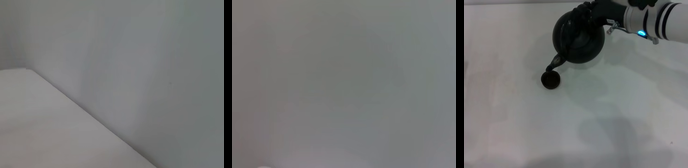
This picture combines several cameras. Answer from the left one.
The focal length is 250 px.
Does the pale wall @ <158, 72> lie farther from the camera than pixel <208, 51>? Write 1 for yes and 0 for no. 1
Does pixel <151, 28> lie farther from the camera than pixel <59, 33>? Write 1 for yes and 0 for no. 0
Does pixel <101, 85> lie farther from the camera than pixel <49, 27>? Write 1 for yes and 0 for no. 0
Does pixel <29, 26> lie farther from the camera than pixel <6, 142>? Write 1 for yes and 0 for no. 1
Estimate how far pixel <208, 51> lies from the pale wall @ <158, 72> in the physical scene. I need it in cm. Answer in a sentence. It comes to 9.1 centimetres.
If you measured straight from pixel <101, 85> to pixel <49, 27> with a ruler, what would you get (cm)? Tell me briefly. Around 21.8 centimetres.
